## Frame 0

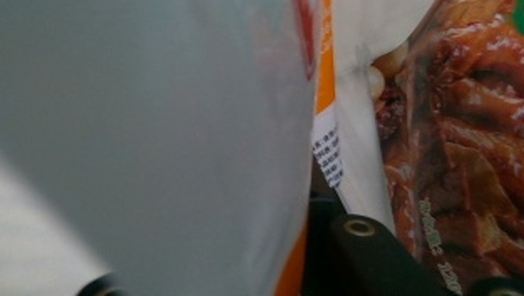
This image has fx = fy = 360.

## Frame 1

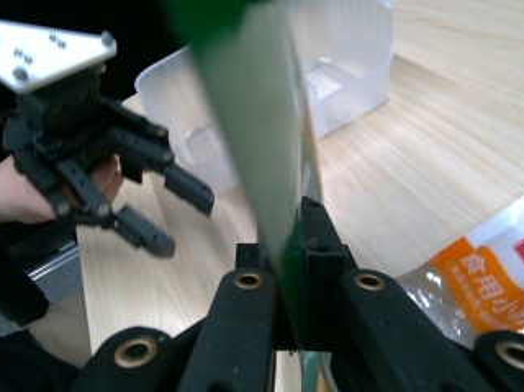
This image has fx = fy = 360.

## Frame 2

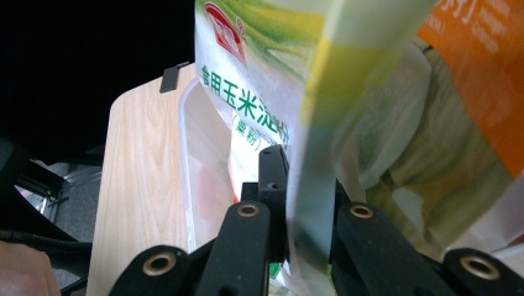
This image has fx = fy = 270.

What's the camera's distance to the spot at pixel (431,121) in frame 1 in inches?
It's 13.3 inches away.

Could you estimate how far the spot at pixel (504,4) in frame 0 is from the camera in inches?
It's roughly 5.0 inches from the lens.

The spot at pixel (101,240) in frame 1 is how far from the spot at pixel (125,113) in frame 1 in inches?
Best guess: 6.6 inches.

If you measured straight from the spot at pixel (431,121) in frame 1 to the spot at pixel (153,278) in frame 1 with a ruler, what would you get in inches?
11.6 inches

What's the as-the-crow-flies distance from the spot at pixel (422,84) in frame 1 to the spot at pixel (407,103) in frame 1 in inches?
Looks like 1.4 inches.

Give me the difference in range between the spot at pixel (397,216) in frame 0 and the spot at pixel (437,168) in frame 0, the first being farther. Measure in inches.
I'd say 1.4 inches.

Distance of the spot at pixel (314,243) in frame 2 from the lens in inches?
The depth is 3.0 inches.

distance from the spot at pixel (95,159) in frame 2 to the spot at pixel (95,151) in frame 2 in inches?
Just about 3.1 inches.

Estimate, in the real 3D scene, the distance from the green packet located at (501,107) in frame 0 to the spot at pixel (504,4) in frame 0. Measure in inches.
About 1.4 inches.

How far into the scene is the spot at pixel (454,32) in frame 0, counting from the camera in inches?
Looks like 5.9 inches.

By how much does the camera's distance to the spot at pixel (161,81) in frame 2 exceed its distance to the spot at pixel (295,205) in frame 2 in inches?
Something like 11.0 inches.

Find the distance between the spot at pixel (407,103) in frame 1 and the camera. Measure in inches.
I'd say 14.3 inches.

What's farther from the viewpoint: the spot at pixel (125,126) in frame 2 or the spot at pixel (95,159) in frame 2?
The spot at pixel (95,159) in frame 2, I'd say.

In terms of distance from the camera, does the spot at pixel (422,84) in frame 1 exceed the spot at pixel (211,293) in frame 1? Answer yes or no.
yes

